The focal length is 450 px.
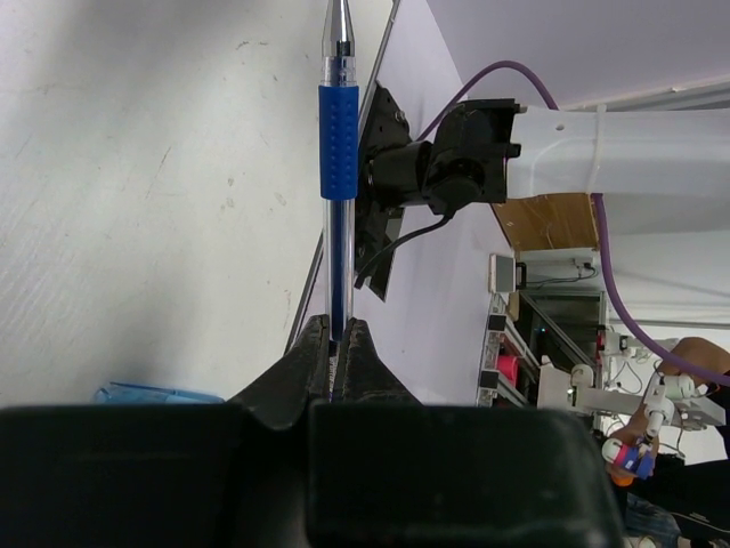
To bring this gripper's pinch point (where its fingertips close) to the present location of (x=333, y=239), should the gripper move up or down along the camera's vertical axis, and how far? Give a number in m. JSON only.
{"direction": "up", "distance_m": 0.027}

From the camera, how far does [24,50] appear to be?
21.2 centimetres

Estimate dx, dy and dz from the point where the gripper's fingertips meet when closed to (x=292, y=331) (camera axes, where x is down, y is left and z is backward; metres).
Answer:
(0.027, 0.048, -0.222)

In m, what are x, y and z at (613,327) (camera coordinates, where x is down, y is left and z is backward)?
(0.295, -1.552, -2.687)

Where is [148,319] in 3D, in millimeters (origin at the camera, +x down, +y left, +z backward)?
(24, 124, -265)

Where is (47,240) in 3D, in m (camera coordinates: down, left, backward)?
(-0.019, 0.153, -0.220)

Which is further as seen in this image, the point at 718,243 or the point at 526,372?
the point at 718,243

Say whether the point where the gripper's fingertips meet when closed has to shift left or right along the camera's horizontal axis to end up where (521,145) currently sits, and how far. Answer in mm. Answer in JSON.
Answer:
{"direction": "right", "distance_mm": 137}

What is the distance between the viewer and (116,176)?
0.25 metres

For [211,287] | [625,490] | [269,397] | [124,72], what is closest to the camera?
[269,397]

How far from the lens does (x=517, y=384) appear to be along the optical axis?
0.95 meters

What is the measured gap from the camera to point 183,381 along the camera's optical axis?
11.19 inches

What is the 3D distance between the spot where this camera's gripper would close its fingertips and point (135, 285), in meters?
0.17

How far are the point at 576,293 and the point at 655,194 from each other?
268.7 centimetres

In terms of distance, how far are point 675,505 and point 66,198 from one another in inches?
45.75

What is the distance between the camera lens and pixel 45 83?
0.22 metres

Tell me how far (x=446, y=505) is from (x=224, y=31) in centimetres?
35.1

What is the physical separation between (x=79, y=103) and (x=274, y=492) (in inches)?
9.90

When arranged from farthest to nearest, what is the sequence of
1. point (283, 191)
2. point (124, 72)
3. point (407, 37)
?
1. point (407, 37)
2. point (283, 191)
3. point (124, 72)

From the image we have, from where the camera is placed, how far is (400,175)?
1.406 ft

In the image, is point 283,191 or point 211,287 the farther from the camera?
point 283,191

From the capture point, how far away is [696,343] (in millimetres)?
875

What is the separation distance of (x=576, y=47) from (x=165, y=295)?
0.61 meters

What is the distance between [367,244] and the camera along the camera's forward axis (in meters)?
0.45

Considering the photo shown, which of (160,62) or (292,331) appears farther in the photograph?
(292,331)

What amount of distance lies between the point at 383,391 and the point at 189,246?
0.24 metres

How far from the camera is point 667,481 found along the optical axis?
948 millimetres
